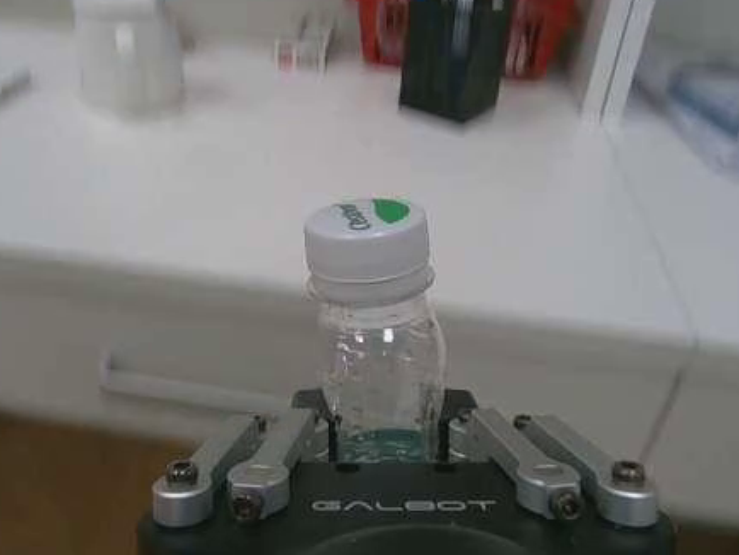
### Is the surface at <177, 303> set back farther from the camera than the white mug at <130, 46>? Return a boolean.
false

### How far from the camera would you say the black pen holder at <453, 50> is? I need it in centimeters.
58 cm

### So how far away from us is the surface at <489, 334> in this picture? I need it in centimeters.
41 cm

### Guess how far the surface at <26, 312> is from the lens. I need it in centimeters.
44 cm

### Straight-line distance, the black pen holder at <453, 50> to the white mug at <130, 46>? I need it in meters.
0.28 m

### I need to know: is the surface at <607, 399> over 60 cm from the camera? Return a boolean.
false

